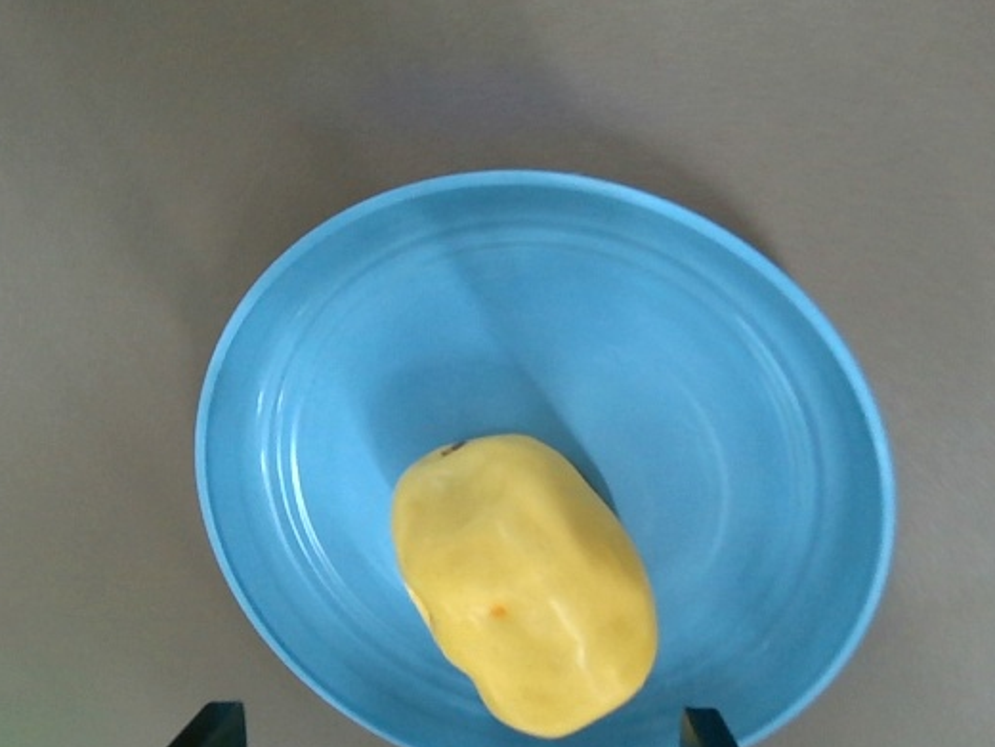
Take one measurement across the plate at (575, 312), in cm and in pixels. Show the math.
True size ≈ 19.2 cm
Edges: (197, 478), (892, 478)
Size in the image = 892 − 197 = 695 px
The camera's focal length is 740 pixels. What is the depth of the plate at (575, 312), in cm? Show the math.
Depth = focal length × true size ÷ size in the image = 740 × 19.2 ÷ 695 = 20.4 cm
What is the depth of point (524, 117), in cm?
18.5
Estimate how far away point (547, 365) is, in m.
0.205
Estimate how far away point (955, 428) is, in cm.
20.1
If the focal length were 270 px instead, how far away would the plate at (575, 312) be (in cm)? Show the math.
Depth = focal length × true size ÷ size in the image = 270 × 19.2 ÷ 695 = 7.5 cm
